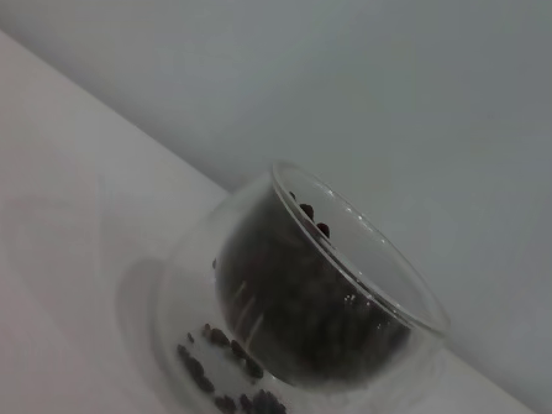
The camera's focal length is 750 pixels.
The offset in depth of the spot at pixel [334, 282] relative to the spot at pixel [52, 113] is -14.2 cm.
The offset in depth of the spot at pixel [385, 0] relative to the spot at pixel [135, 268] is 13.5 cm.
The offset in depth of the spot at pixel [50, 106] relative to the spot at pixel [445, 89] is -9.6 cm.
